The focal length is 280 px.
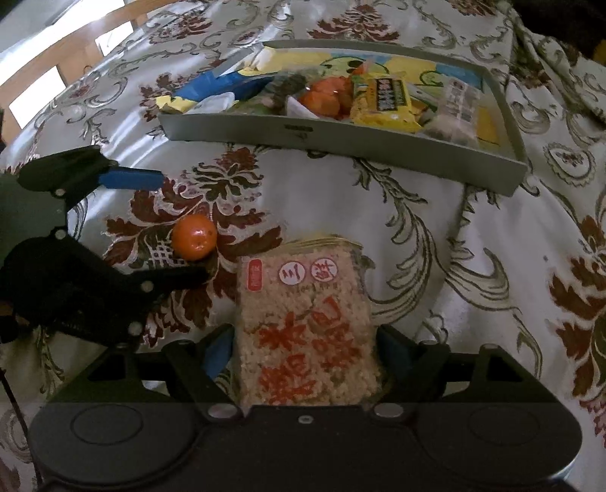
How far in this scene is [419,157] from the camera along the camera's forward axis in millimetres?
199

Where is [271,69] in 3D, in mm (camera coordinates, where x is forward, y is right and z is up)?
(352, -52, 288)

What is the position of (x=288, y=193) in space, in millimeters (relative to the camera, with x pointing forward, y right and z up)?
(221, -15, 54)

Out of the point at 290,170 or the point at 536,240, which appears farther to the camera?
the point at 290,170

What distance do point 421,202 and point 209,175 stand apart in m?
0.182

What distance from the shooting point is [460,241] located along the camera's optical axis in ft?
0.507

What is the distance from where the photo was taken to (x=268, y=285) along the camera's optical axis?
0.148 m

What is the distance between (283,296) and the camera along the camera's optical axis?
140 millimetres

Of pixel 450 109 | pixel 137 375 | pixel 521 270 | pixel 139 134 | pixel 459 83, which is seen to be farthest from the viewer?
pixel 139 134

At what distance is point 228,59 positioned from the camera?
1.053ft

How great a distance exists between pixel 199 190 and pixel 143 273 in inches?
4.39

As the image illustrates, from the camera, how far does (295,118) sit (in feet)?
0.675

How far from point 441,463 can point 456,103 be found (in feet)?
0.899

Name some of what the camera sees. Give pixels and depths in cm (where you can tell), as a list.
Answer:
- wrapped rice cracker block [307, 333]: 12.7 cm
- wooden rail [58, 48]
- orange [193, 242]: 18.8 cm

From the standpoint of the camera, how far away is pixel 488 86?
0.261 m

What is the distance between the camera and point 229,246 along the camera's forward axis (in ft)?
0.664

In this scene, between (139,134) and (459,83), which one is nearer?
(459,83)
